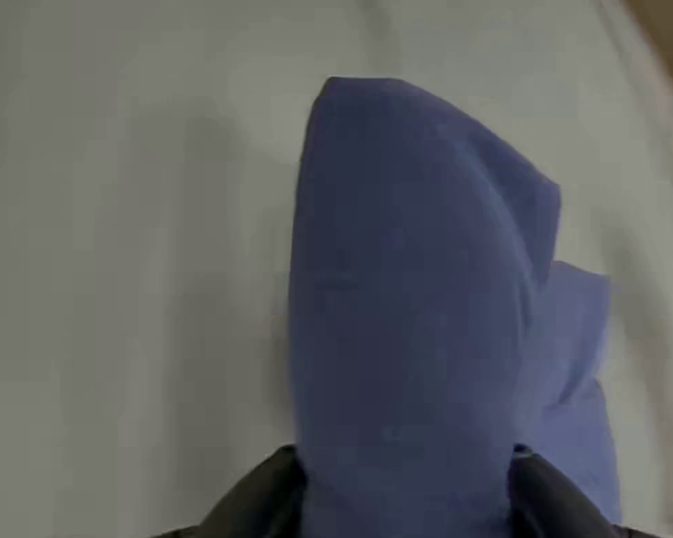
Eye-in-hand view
(1) Looking at this photo, what's the depth of point [145, 201]? In centimetres, please. Return JSON.
Solution: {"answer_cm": 13.3}
(2) Looking at this photo, what's the depth of point [536, 486]? In centimetres, please. Return JSON.
Solution: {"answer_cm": 6.5}
(3) Looking at this photo, what's the depth of point [279, 81]? In centimetres, please. Return JSON.
Solution: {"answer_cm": 16.7}
(4) Looking at this photo, what's the depth of point [528, 503]? In centimetres, please. Return JSON.
Solution: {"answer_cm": 6.2}
(5) Looking at this photo, what's the depth of point [166, 167]? In centimetres, please. Return JSON.
Solution: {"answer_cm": 13.9}
